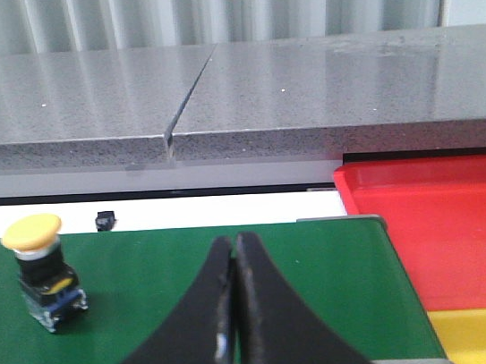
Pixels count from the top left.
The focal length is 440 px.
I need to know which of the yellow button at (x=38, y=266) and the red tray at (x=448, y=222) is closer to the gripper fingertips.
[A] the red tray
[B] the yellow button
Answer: B
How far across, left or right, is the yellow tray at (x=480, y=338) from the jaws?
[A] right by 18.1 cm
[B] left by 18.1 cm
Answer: A
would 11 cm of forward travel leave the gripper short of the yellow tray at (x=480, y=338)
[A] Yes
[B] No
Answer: A
